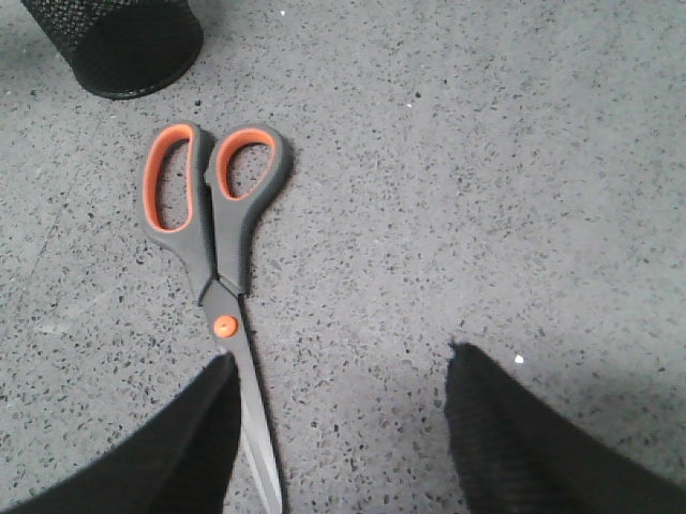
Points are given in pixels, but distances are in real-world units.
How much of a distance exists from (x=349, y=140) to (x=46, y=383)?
185 millimetres

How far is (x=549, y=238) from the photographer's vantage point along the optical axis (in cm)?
23.8

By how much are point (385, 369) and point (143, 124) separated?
0.200m

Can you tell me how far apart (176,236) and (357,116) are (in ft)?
0.378

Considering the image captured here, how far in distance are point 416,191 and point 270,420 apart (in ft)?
0.414

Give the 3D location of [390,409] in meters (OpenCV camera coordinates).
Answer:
(0.018, 0.066, 0.213)

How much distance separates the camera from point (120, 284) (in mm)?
256

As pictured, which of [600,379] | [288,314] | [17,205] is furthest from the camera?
[17,205]

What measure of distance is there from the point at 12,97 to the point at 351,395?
0.933ft

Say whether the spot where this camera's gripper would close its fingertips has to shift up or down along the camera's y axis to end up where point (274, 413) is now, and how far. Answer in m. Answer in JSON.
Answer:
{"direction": "down", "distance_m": 0.038}

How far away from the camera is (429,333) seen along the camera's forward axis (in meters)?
0.225

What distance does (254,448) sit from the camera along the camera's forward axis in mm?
210

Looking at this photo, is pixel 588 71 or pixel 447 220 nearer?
pixel 447 220

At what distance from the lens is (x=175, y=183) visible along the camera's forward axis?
0.924 ft

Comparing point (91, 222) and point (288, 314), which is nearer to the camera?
point (288, 314)

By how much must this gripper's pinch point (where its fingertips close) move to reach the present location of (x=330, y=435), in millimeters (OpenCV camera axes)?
(-7, 44, 94)

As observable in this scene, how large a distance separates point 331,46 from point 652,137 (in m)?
0.181

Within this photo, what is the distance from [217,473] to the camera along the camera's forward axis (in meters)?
0.092

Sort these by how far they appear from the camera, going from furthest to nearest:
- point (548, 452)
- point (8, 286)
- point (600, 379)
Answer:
1. point (8, 286)
2. point (600, 379)
3. point (548, 452)

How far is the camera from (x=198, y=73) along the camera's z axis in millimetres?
320

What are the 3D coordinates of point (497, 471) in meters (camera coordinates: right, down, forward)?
(0.024, 0.036, 0.085)

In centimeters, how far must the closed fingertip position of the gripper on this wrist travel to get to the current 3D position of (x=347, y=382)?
10.6

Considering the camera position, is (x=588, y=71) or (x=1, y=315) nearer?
(x=1, y=315)

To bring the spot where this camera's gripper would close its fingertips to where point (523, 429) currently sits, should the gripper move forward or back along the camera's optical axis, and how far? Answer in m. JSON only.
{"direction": "back", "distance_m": 0.038}

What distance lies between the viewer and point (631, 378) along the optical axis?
20.6 centimetres

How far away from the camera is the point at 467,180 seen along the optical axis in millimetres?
258

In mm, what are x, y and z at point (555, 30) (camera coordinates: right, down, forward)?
(118, -121, 298)
